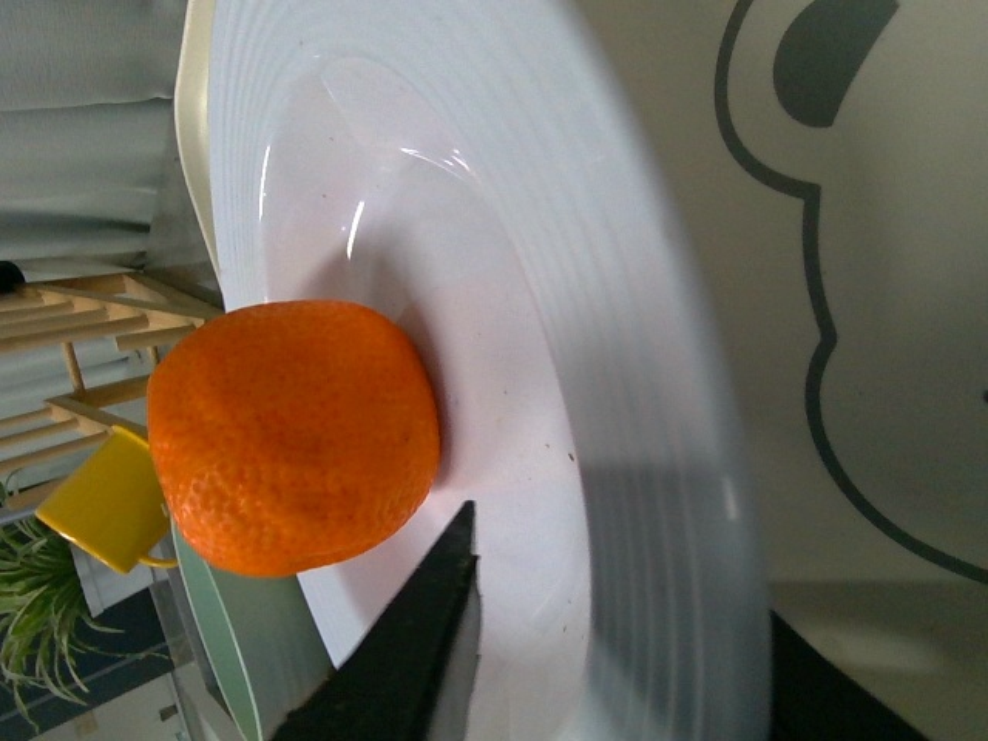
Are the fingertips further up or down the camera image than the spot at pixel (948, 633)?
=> In the camera image, the fingertips appear further up.
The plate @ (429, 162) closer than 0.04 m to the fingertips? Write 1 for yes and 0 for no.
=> 0
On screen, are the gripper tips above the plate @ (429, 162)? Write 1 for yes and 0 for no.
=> 0.
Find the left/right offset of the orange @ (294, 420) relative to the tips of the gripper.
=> To line the gripper up with the orange @ (294, 420), it needs to move 0.050 m to the left.
